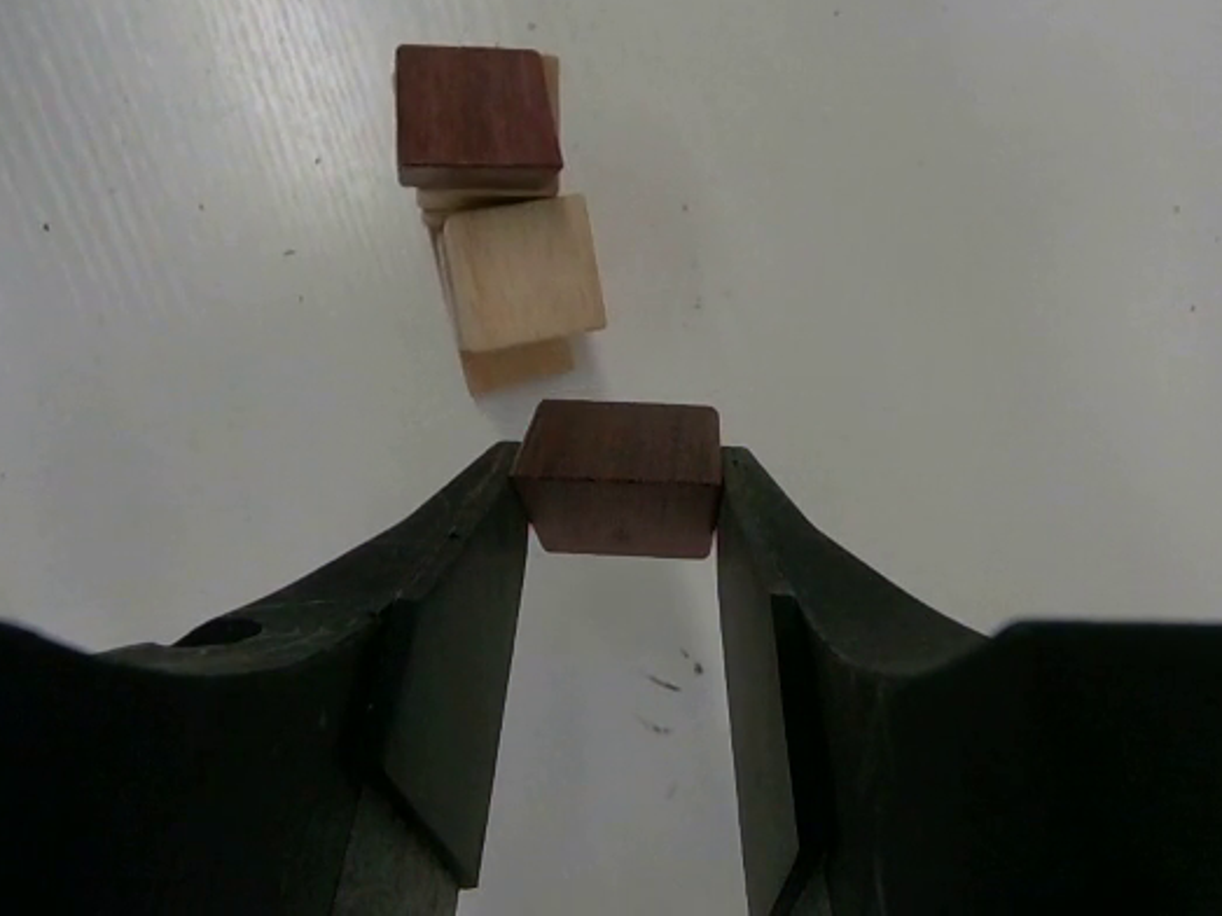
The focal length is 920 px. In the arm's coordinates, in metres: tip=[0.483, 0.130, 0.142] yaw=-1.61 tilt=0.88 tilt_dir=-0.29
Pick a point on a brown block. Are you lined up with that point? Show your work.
Brown block: at (618, 477)
Spot straight below the gripper: (620, 466)
Offset right in the picture ≈ -0.004 m
Offset up in the picture ≈ 0.001 m
Picture right, in the arm's axes = (cos(yaw), sin(yaw)) = (cos(-1.61), sin(-1.61)) = (-0.039, -0.999)
Picture up, in the arm's axes = (-sin(yaw), cos(yaw)) = (0.999, -0.039)
Move = offset right × picture right + offset up × picture up = -0.004 × (-0.039, -0.999) + 0.001 × (0.999, -0.039) = (0.001, 0.004) m
New position = tip + move = (0.483, 0.130) + (0.001, 0.004) = (0.484, 0.134) m
Length of the move = √(0.001² + 0.004²) = 0.004 m
Lined up (within 0.02 m)? 0.004 < 0.02, so yes
